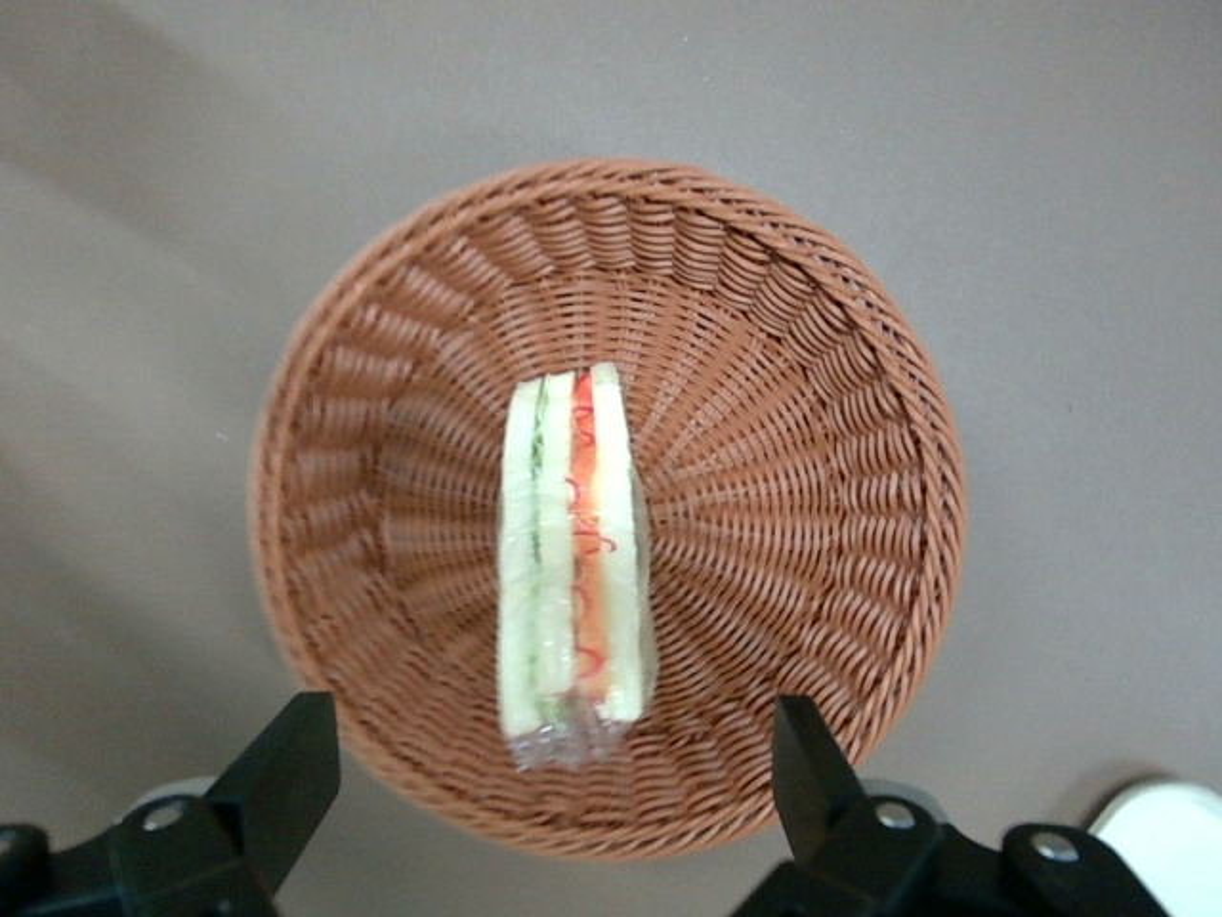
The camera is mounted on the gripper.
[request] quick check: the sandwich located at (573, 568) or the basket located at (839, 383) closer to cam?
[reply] the sandwich
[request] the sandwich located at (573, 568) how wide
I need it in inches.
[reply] approx. 2.1in
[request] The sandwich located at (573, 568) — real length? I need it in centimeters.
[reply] approx. 15.3cm
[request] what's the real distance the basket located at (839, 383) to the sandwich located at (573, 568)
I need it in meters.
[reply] approx. 0.145m
